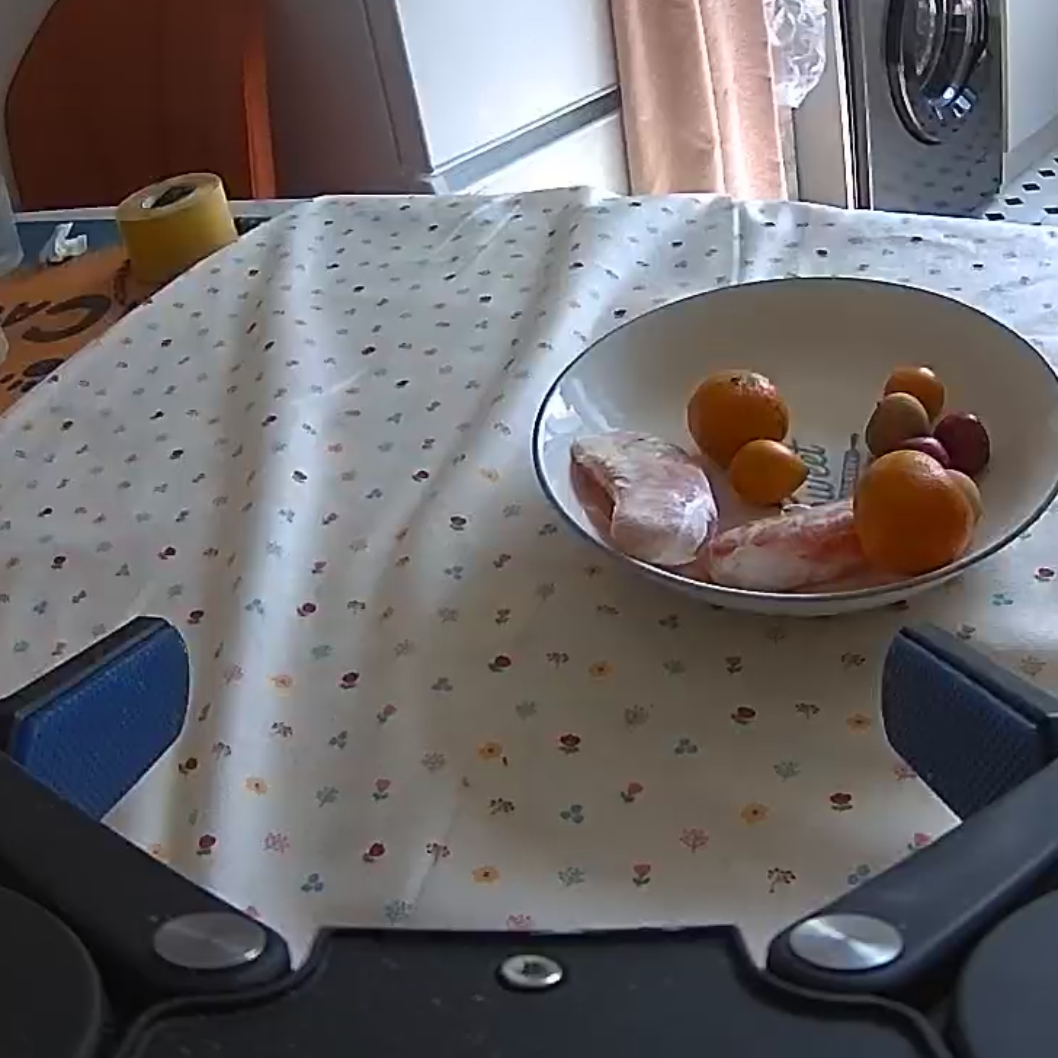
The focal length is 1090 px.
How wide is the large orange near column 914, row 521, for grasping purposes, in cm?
Approx. 3.7 cm
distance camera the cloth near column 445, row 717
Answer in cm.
Approx. 35.0 cm
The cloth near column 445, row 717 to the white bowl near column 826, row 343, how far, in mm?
Approx. 236 mm
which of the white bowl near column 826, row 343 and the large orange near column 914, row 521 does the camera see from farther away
The white bowl
